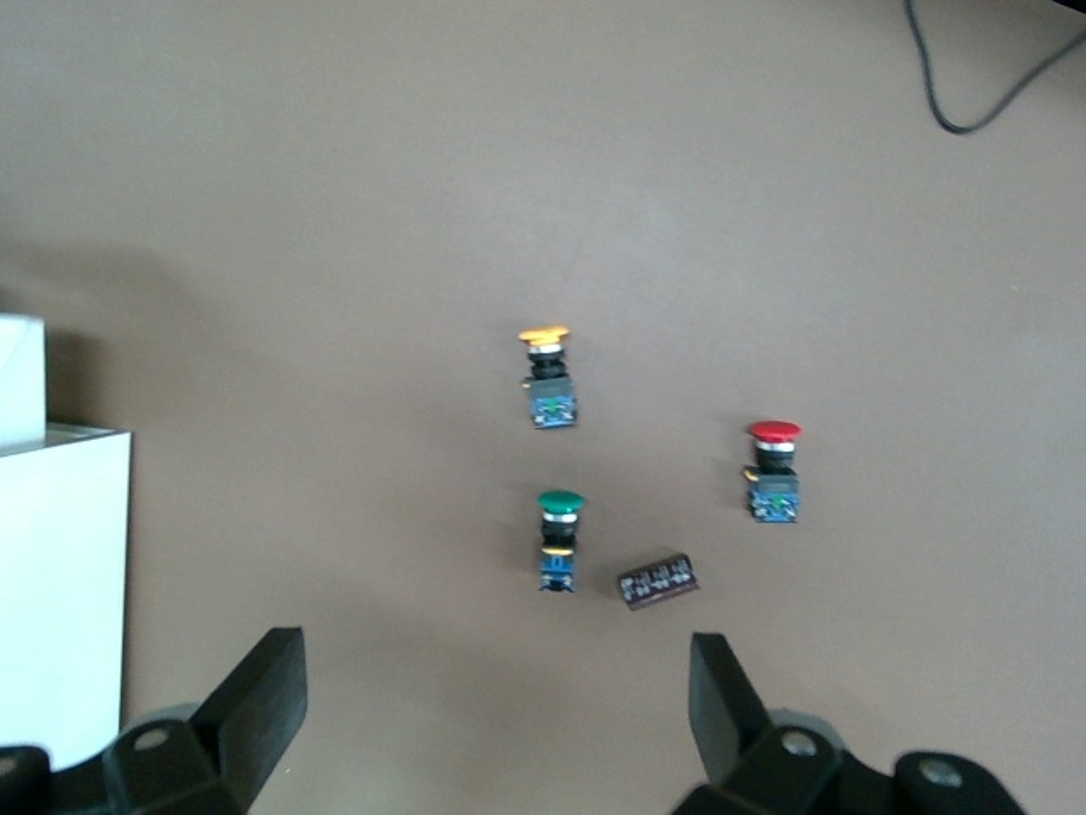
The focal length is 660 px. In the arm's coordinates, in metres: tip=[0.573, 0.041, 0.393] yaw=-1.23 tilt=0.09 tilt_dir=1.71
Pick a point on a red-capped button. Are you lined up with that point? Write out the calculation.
Red-capped button: pixel (767, 432)
Going straight down, the gripper lands at: (572, 435)
Error right in the image: about 0.157 m
Error up in the image: about 0.005 m
Image right, in the arm's axes = (cos(yaw), sin(yaw)) = (cos(-1.23), sin(-1.23)) = (0.334, -0.942)
Image up, in the arm's axes = (-sin(yaw), cos(yaw)) = (0.942, 0.334)
Move = error right * image right + error up * image up = 0.157 * (0.334, -0.942) + 0.005 * (0.942, 0.334) = (0.057, -0.146) m
New position = tip + move = (0.573, 0.041) + (0.057, -0.146) = (0.630, -0.105) m
Distance to move = sqrt(0.057^2 + (-0.146)^2) = 0.157 m
Lined up (within 0.02 m)? 0.157 >= 0.02, so no
